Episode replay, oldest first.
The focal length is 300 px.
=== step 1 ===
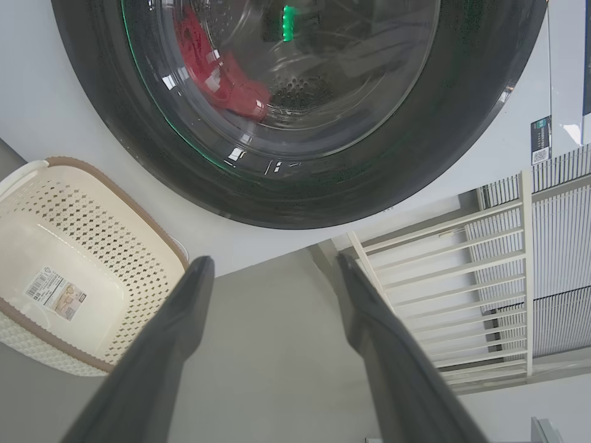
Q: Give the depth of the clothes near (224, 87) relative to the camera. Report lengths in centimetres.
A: 43.2
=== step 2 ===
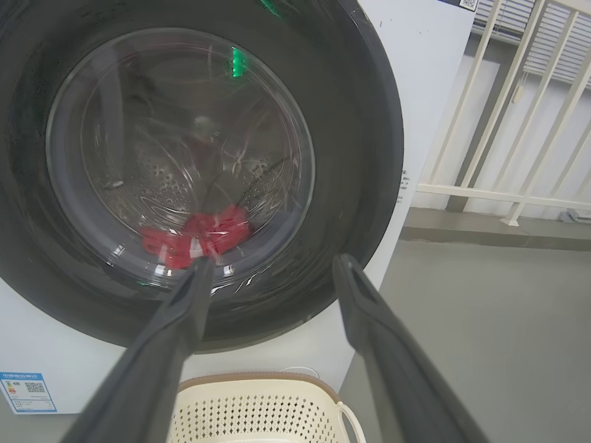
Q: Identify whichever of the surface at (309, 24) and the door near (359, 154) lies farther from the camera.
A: door near (359, 154)
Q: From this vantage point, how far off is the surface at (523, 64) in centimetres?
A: 134.4
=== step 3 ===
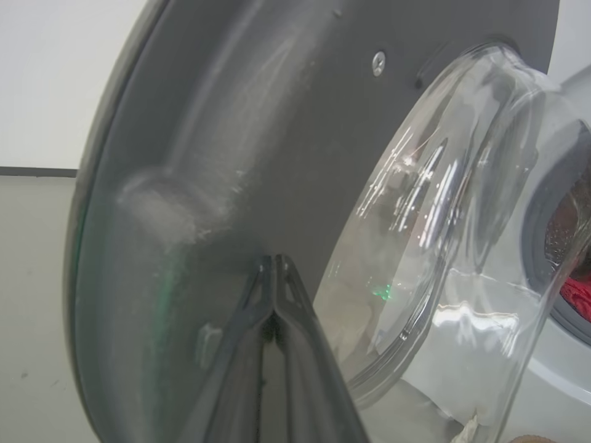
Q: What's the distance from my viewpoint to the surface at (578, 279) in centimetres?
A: 45.8
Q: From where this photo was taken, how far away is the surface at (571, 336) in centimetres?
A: 42.9
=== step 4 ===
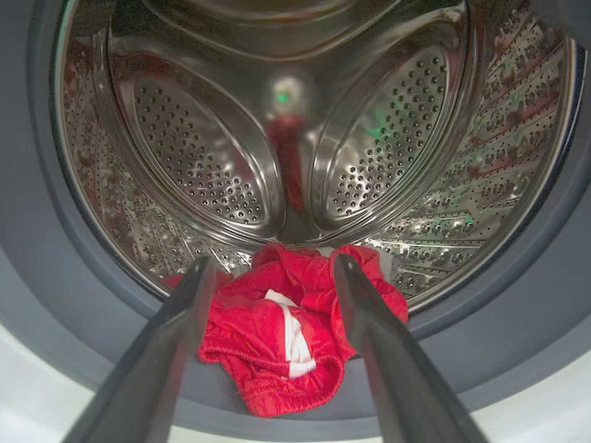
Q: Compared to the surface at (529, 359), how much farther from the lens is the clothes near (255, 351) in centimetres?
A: 4.1
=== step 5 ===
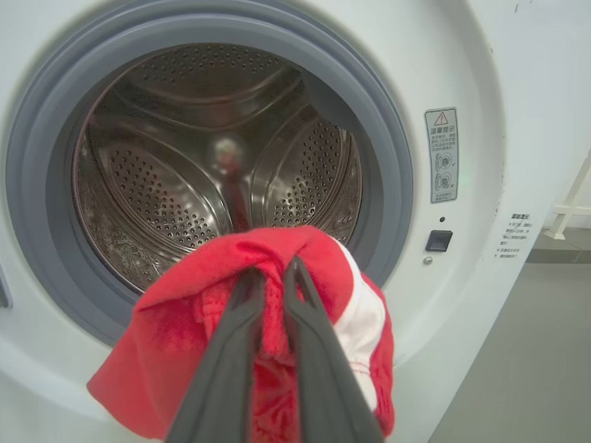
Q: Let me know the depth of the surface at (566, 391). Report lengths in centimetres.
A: 73.9
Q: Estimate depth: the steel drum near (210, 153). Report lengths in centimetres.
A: 57.3
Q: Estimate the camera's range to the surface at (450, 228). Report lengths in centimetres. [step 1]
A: 167.6
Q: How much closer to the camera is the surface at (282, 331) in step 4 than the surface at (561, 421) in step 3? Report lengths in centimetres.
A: 21.1
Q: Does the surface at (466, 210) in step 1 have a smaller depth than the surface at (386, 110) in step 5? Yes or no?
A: No
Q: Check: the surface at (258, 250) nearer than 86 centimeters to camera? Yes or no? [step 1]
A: Yes
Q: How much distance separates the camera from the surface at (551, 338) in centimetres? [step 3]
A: 44.5
